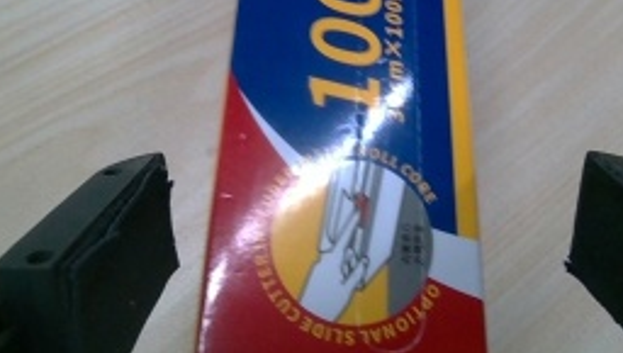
The distance between the lens and pixel (x=164, y=127) is 15.6 cm.
The distance between the lens and pixel (x=514, y=283) is 15.1 cm.
The distance of pixel (x=220, y=32) from pixel (x=137, y=45) is about 2.6 cm.
In camera coordinates, pixel (x=358, y=118) has a depth of 10.9 cm.
From the viewpoint of this photo, pixel (x=13, y=135) is 15.0 cm away.
The scene depth at pixel (x=79, y=181) is 14.8 cm.
The distance from the camera to pixel (x=220, y=32) is 16.8 cm.
Pixel (x=514, y=283) lies at a distance from pixel (x=164, y=127) of about 11.1 cm.
